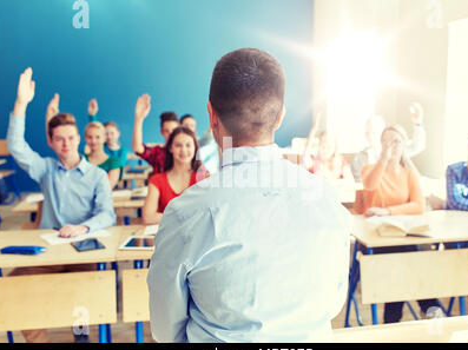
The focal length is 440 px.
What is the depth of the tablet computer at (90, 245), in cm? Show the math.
Edge pixels: (72, 247), (102, 243)
Physical span ~ 13.5 cm
Span in pixels = sqrt((102 - 72)**2 + (247 - 243)**2) = 30 px
Depth = focal length * physical span / span in pixels = 440 * 13.5 / 30 = 198.0 cm
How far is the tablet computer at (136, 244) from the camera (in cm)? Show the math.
Edge pixels: (120, 246), (153, 246)
Physical span ~ 15.5 cm
Span in pixels = 153 - 120 = 33 px
Depth = focal length * physical span / span in pixels = 440 * 15.5 / 33 = 206.7 cm
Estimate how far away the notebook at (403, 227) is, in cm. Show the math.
Edge pixels: (370, 224), (429, 224)
Physical span ~ 30.1 cm
Span in pixels = 429 - 370 = 59 px
Depth = focal length * physical span / span in pixels = 440 * 30.1 / 59 = 224.5 cm
